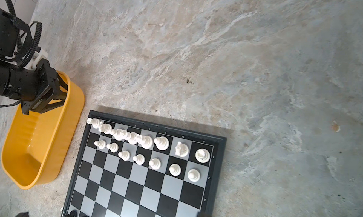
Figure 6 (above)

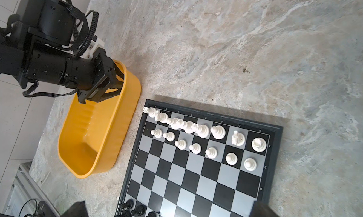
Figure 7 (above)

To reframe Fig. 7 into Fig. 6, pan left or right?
Right.
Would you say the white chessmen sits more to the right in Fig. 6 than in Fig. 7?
No.
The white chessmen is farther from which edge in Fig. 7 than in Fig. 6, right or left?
Left.
